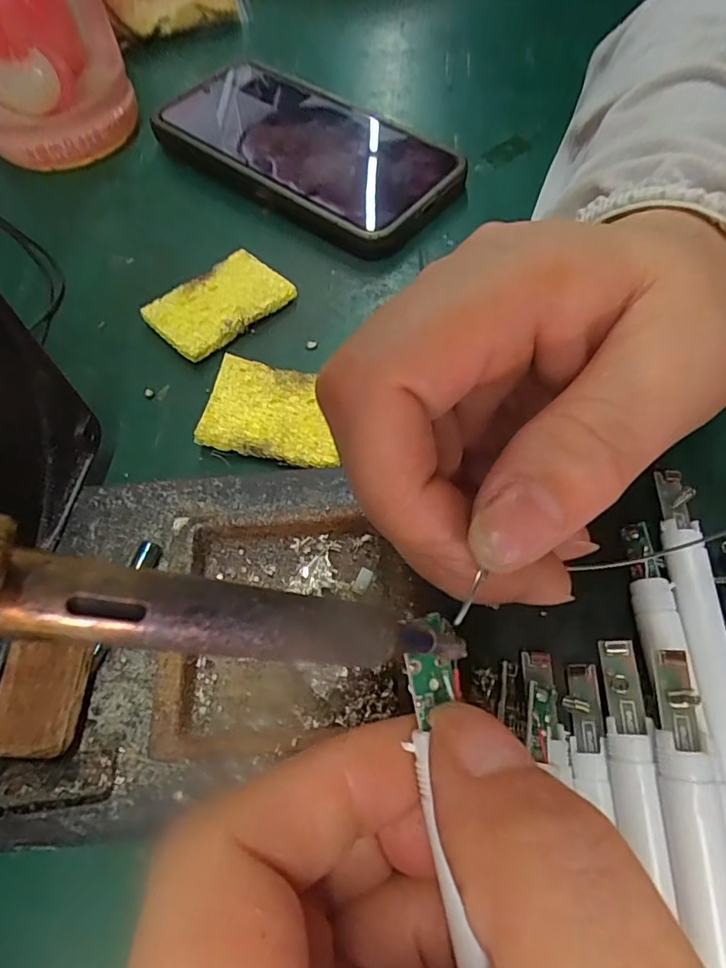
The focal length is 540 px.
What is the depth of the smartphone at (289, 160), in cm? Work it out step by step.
Opposite edges: (184, 93), (432, 218)
True size across the view ≈ 14.0 cm
Apparent size = sqrt((432 - 184)^2 + (218 - 93)^2) = 278 px
Depth = focal length * true size / apparent size = 540 * 14.0 / 278 = 27.2 cm
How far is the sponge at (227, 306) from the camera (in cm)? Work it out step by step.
Opposite edges: (164, 341), (277, 272)
True size across the view ≈ 5.6 cm
Apparent size = sqrt((277 - 164)^2 + (341 - 272)^2) = 132 px
Depth = focal length * true size / apparent size = 540 * 5.6 / 132 = 22.9 cm
